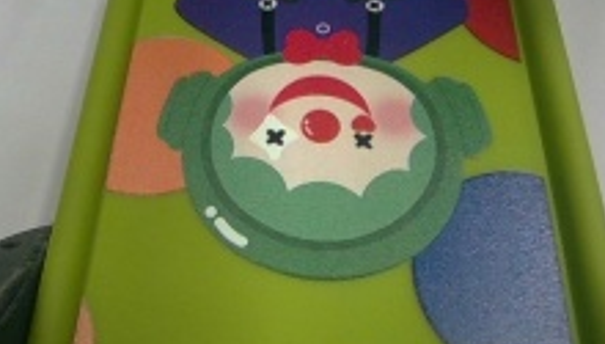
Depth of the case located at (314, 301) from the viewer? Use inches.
2.8 inches
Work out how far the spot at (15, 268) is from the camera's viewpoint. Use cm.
6.9 centimeters
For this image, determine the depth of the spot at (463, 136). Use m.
0.083 meters
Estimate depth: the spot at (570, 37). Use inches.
8.3 inches
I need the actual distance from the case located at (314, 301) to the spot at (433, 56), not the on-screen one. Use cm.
4.2 centimeters
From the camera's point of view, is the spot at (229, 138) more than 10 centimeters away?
no
